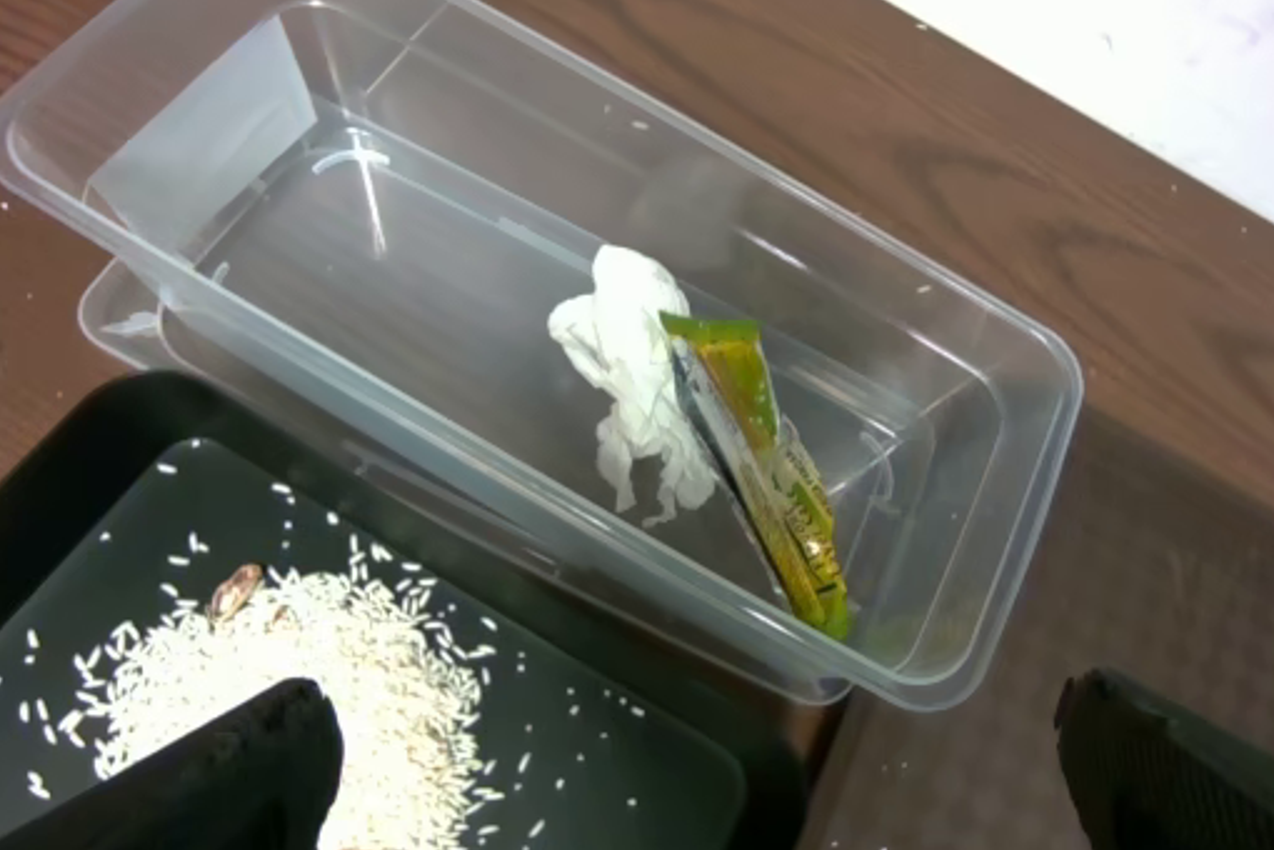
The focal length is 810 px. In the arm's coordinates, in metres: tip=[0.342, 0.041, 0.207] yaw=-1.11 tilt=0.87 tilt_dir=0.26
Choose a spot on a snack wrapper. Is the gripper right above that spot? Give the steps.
Snack wrapper: pixel (760, 468)
Where the gripper would land: (549, 748)
Error right in the picture ≈ 0.065 m
Error up in the picture ≈ 0.096 m
Picture right, in the arm's axes = (cos(yaw), sin(yaw)) = (cos(-1.11), sin(-1.11)) = (0.445, -0.896)
Picture up, in the arm's axes = (-sin(yaw), cos(yaw)) = (0.896, 0.445)
Move = error right × picture right + error up × picture up = 0.065 × (0.445, -0.896) + 0.096 × (0.896, 0.445) = (0.115, -0.016) m
Goal = tip + move = (0.342, 0.041) + (0.115, -0.016) = (0.457, 0.025) m
Distance to move = √(0.115² + (-0.016)²) = 0.116 m
Lined up (within 0.02 m)? 0.116 ≥ 0.02, so no
